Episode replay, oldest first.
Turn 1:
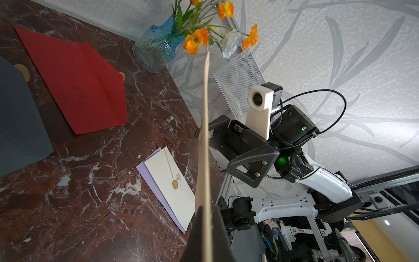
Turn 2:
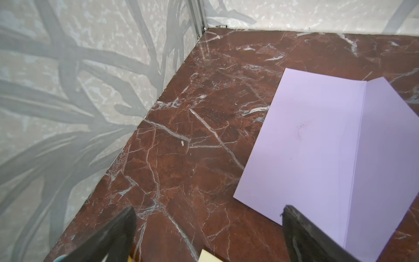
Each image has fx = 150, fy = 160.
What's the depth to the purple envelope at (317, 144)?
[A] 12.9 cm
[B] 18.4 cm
B
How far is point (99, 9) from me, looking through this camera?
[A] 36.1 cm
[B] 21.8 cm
B
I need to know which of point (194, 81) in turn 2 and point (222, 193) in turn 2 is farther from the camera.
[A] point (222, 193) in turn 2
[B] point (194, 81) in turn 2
B
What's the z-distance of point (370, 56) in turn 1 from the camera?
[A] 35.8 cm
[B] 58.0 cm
B
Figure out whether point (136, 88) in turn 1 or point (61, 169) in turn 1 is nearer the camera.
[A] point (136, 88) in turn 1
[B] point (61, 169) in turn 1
B
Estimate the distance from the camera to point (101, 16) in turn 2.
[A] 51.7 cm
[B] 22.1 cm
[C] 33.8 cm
B
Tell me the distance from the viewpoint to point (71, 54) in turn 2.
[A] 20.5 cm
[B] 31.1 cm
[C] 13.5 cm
A
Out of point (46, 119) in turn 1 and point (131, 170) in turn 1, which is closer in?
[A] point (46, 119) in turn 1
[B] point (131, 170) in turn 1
A
